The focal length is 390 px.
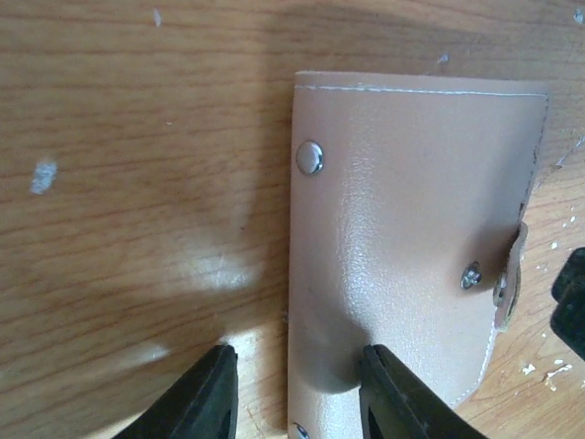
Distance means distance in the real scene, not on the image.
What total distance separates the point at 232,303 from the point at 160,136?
42 mm

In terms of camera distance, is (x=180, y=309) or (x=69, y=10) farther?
(x=180, y=309)

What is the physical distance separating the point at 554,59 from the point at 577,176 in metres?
0.059

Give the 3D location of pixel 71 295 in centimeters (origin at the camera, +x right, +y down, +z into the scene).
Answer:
(-4.3, 1.5, 7.4)

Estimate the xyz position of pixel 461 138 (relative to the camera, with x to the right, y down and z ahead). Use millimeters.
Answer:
(40, -19, 90)

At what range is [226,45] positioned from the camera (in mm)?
76

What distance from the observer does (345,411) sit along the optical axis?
0.103m

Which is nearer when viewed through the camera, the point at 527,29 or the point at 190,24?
the point at 190,24

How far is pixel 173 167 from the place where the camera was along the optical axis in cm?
7.8

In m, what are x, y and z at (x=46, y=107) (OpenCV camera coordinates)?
(-0.041, -0.019, 0.064)

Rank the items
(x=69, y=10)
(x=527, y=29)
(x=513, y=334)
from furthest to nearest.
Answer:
(x=513, y=334)
(x=527, y=29)
(x=69, y=10)

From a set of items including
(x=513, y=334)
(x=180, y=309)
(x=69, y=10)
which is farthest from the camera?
(x=513, y=334)

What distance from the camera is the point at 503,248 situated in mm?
116

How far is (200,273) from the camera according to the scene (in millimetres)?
87

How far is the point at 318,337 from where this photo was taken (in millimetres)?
90

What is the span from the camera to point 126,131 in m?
0.071

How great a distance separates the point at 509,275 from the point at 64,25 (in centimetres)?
12.5

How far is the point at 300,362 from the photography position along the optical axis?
0.095 meters

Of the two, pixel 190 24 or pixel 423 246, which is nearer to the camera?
pixel 190 24

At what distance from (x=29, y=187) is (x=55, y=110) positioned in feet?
0.046

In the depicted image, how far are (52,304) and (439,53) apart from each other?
0.361ft

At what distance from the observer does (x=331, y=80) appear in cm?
7.3

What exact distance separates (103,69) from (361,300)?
0.229 ft
